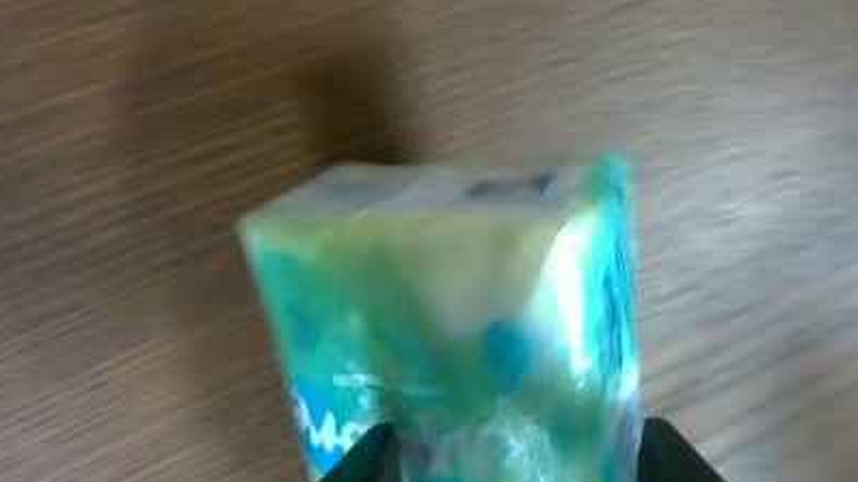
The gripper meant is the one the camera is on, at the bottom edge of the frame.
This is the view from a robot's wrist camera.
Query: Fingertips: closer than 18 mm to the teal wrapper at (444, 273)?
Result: Nope.
